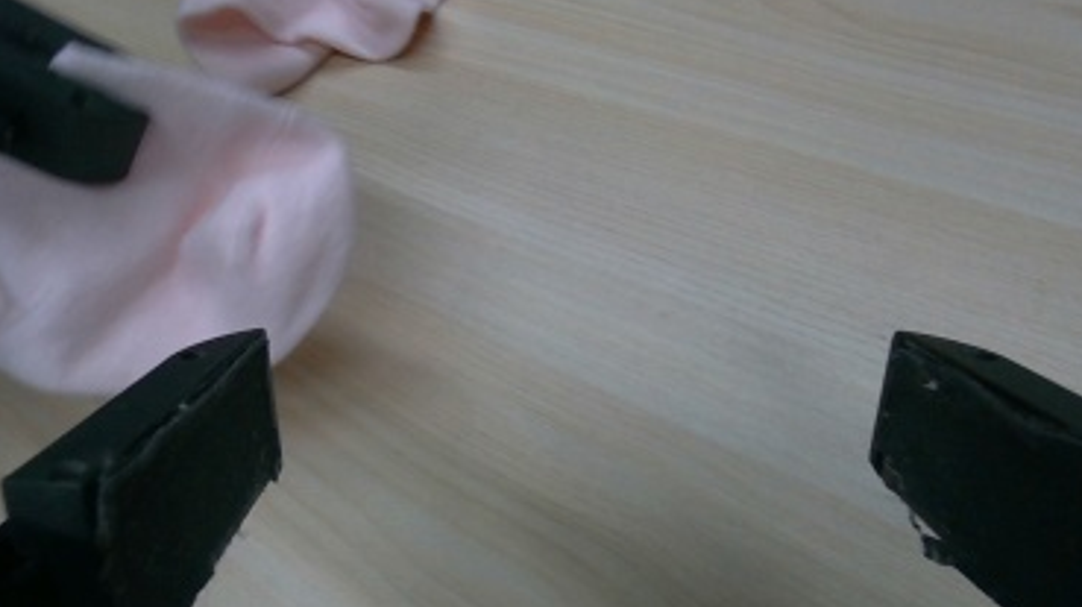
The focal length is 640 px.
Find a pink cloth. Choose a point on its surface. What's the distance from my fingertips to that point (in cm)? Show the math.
Where the fingertips would meet: at (568, 350), depth ≈ 11.2 cm
Pink cloth: at (271, 13), depth ≈ 21.1 cm
Ahead = object depth − fingertip depth = 21.1 − 11.2 = 9.9 cm
Right of the fingertips ≈ -9.1 cm
Down from the fingertips ≈ -10.6 cm
Total distance = √(ahead² + right² + down²) = √(9.9² + (-9.1)² + (-10.6)²) = 17.1 cm
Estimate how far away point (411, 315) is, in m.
0.169
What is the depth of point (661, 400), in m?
0.145
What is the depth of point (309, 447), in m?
0.158
